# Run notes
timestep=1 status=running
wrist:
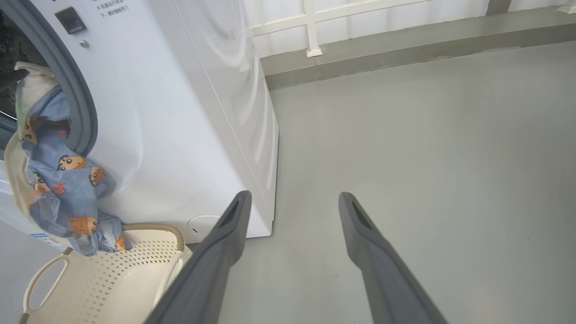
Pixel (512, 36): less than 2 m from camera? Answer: yes
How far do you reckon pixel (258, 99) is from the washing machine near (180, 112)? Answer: 0.258 m
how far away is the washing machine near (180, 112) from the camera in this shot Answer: 0.251 m
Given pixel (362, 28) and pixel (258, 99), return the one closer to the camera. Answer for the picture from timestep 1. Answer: pixel (258, 99)
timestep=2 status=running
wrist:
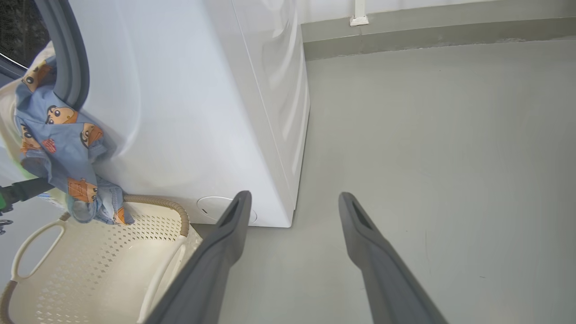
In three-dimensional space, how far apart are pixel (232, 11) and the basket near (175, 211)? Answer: 0.286 m
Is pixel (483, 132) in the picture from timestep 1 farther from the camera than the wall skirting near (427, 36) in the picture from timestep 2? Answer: no
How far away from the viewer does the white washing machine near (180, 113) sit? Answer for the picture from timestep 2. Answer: 0.220 m
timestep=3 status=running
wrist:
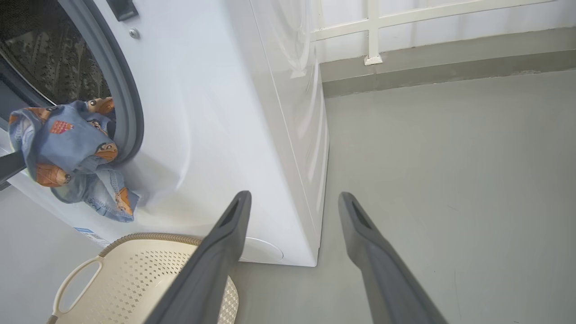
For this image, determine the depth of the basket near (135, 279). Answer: 0.443 m
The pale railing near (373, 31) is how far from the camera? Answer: 0.768 m
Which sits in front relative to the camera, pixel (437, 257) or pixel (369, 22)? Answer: pixel (437, 257)
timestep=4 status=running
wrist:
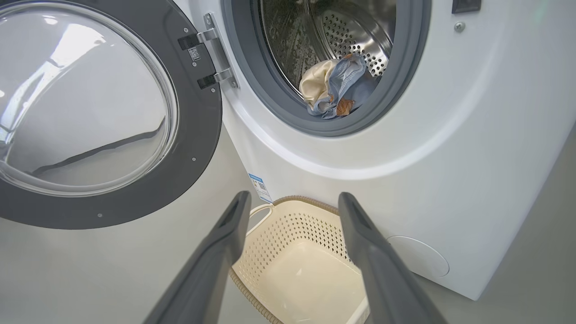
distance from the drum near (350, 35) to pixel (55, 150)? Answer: 0.650 m
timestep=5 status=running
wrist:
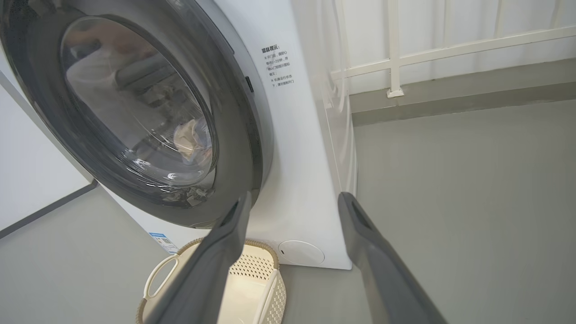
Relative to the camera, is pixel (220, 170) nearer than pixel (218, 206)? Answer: yes
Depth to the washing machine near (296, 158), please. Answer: 0.322 m
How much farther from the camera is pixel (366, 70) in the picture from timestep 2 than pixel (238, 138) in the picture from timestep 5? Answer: 0.458 m
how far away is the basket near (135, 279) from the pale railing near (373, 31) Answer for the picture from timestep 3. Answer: 0.994 m
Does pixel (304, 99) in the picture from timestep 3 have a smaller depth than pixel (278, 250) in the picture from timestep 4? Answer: yes
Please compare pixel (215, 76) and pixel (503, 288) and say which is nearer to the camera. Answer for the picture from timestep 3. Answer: pixel (215, 76)
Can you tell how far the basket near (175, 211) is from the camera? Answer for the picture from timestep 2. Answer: 0.337 m
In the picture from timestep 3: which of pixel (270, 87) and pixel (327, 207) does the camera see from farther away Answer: pixel (327, 207)
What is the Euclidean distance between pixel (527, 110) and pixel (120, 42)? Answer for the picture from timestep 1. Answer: 0.896 m
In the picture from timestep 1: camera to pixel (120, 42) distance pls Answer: 0.199 m
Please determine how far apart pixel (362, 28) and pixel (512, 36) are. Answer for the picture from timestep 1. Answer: 0.558 m
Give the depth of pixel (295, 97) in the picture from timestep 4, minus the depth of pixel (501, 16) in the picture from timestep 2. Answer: -0.241 m
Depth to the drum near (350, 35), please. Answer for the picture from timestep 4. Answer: 0.554 m
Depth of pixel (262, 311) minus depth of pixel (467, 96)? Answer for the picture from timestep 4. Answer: 0.139 m
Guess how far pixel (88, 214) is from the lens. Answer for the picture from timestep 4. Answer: 0.410 m
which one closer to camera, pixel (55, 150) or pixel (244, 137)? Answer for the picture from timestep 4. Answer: pixel (55, 150)
